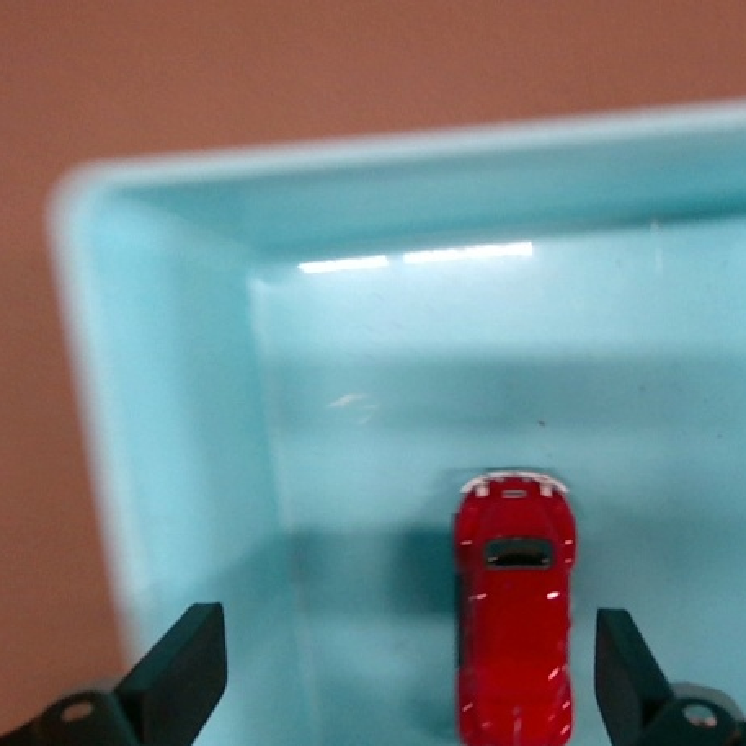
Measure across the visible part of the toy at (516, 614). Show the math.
Physical size ≈ 3.7 cm
Opposite edges: (459, 614), (570, 614)
Size in the image = 570 − 459 = 111 px
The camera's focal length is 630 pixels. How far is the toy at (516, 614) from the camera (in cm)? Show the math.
Distance from the camera = focal length × physical size / size in the image = 630 × 3.7 / 111 = 21.0 cm
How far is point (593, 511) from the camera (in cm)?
25.1
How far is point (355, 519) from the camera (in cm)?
25.1
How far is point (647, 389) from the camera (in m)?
0.24
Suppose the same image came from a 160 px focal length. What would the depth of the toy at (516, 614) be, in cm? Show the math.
Distance from the camera = focal length × physical size / size in the image = 160 × 3.7 / 111 = 5.3 cm
